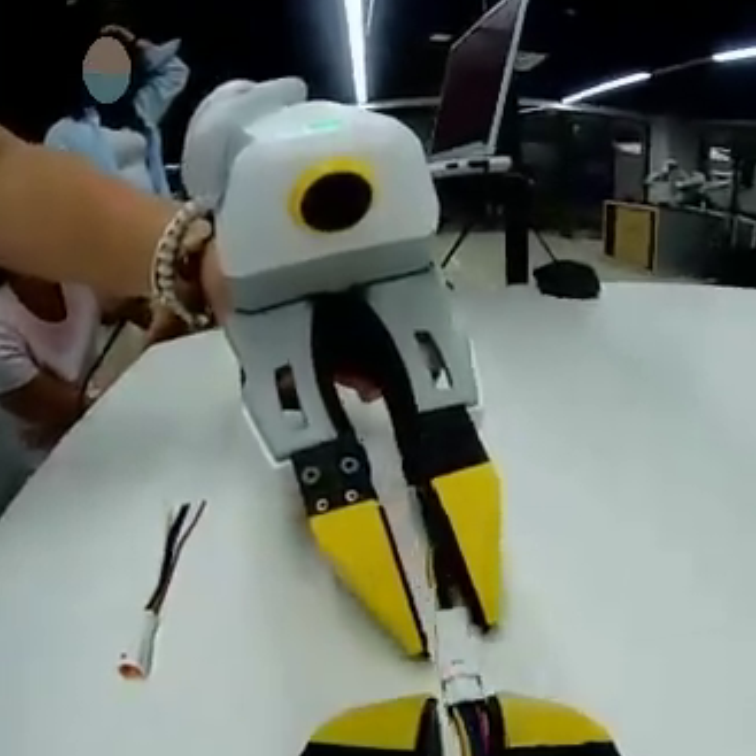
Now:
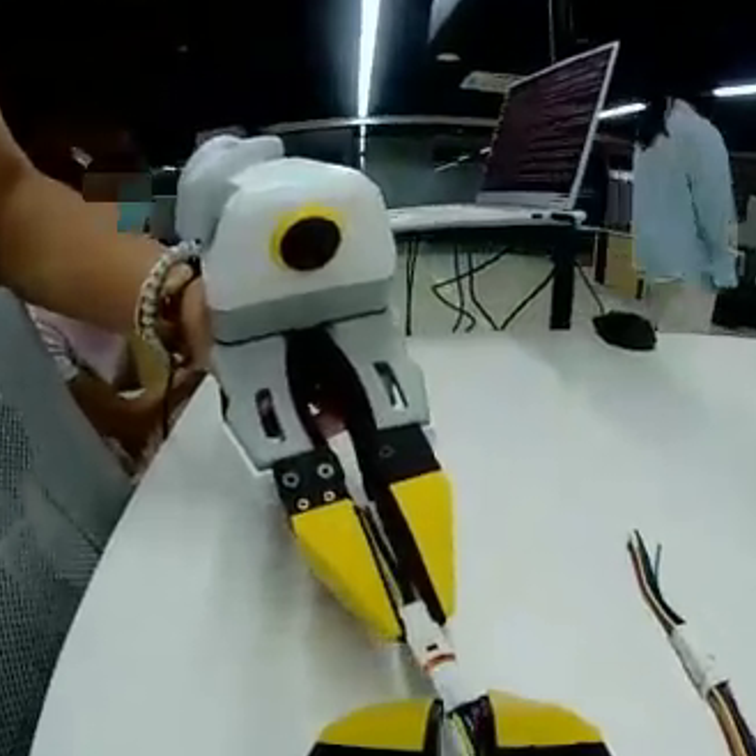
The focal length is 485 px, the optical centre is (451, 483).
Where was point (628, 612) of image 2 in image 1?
hidden
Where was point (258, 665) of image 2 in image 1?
[46, 622]
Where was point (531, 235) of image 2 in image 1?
[451, 186]
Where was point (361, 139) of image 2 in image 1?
hidden
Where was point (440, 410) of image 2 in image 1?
hidden
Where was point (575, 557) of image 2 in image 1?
hidden
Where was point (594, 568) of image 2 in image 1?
hidden
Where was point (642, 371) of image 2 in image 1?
[572, 319]
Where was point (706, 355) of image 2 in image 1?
[664, 302]
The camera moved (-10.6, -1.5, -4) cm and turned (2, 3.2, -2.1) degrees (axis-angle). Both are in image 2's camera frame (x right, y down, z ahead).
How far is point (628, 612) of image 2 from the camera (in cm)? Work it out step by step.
In image 1: hidden, so can't triangulate
Depth ≈ 20.1 cm
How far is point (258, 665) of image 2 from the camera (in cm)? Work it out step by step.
In image 1: (46, 622)
Lens distortion: too large to triangulate
Depth ≈ 17.6 cm
